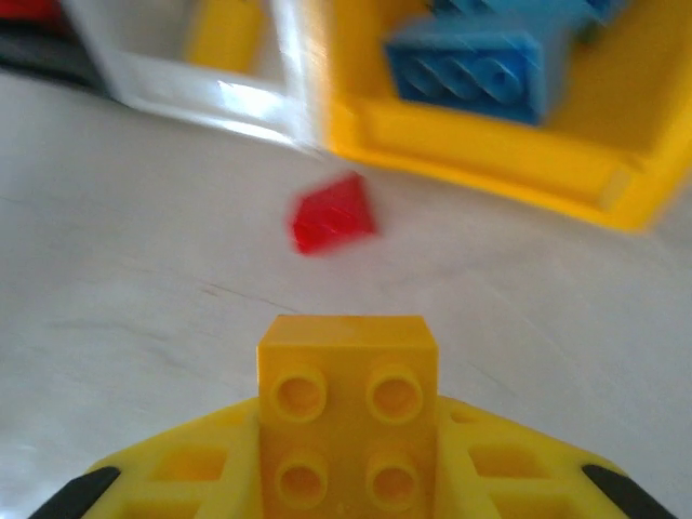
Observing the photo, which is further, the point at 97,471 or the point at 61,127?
the point at 61,127

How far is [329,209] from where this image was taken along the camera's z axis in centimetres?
17.8

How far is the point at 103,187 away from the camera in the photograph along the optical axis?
0.873ft

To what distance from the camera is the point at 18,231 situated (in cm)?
29.5

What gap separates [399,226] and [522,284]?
0.059 m

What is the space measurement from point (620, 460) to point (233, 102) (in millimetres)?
216

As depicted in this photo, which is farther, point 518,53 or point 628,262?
point 628,262

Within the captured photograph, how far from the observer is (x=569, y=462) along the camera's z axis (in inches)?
2.49

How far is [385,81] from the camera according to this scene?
0.166 meters

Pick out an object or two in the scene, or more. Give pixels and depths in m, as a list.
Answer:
- yellow lego (348, 368): 0.072 m
- orange-yellow bin (487, 162): 0.149 m
- loose red lego (333, 214): 0.177 m

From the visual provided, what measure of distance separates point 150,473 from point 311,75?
0.132 m

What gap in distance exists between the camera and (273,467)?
0.064 m

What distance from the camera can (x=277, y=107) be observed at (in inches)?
6.82

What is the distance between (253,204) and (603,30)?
0.173 meters

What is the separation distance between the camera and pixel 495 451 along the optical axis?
7.0 cm

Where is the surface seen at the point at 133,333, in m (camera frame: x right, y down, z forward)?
(-0.126, 0.044, 0.256)

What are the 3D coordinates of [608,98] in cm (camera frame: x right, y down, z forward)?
(10.2, -6.2, 16.0)

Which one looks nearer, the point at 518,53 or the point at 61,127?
the point at 518,53
